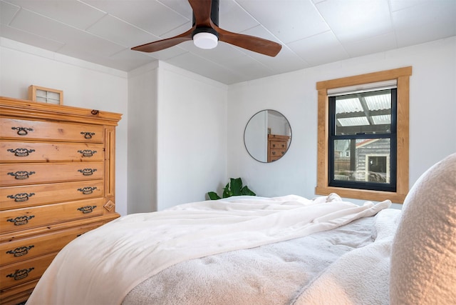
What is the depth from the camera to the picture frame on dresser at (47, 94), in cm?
238.8
